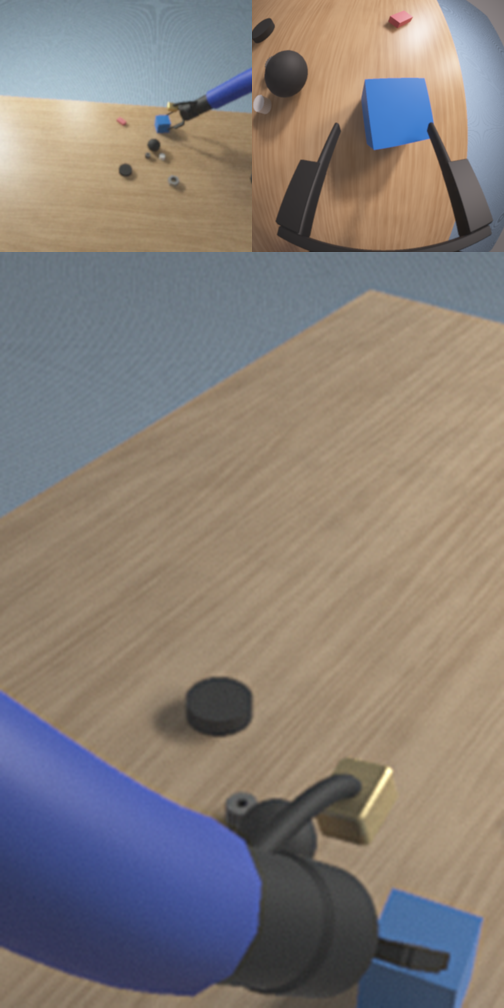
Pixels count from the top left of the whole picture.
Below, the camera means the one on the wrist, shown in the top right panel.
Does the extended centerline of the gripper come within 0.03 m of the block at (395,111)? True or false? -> True
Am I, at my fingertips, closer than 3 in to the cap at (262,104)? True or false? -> False
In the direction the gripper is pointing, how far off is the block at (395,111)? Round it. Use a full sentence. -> In the pointing direction, the distance still to close between the jaws and the block at (395,111) is 1 cm.
